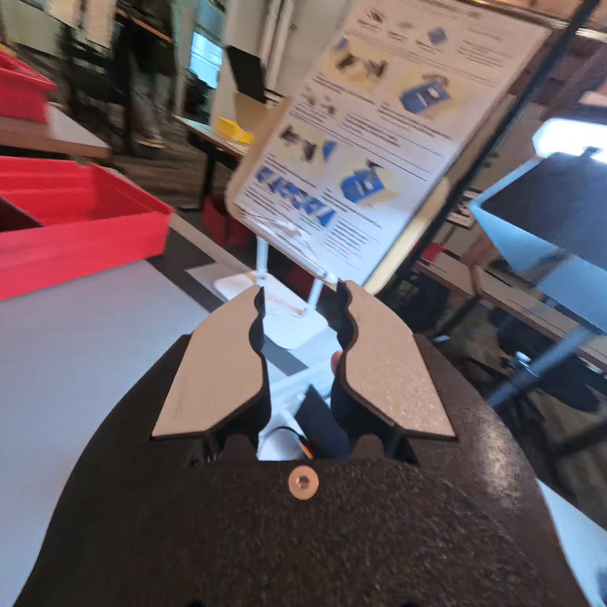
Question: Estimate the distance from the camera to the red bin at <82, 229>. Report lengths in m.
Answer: Somewhere near 0.361 m.

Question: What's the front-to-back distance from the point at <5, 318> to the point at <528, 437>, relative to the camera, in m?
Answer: Roughly 1.441 m farther from the camera.

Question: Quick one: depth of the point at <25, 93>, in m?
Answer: That's 0.639 m.

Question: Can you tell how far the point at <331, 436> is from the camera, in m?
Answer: Close to 0.310 m.

